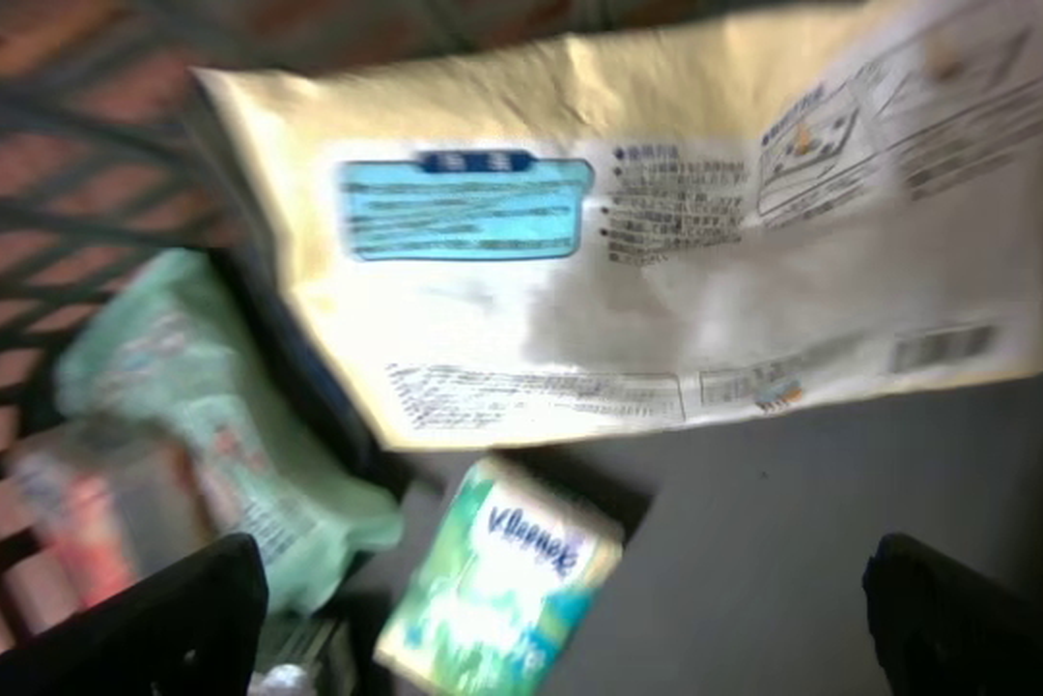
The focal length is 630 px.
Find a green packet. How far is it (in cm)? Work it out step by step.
Position in the image: (526, 551)
Edges: (429, 555), (571, 633)
Size in the image = sqrt((571 - 429)^2 + (633 - 555)^2) = 162 px
True size: about 5.5 cm
Distance = focal length * true size / size in the image = 630 * 5.5 / 162 = 21.4 cm
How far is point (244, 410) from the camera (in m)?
0.19
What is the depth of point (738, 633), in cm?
20.7
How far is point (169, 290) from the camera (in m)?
0.19
